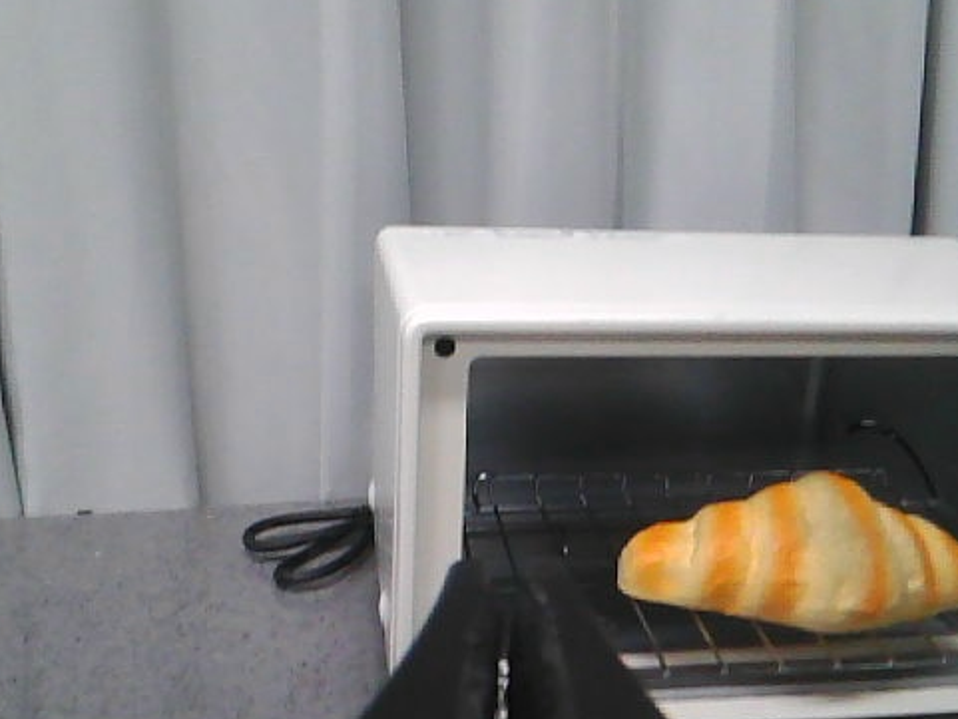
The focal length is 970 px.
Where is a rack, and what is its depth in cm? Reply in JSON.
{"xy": [574, 516], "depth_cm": 60.4}
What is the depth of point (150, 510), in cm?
64.4
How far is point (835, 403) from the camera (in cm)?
63.6
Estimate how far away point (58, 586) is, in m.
0.55
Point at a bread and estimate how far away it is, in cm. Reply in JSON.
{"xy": [813, 556], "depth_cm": 39.1}
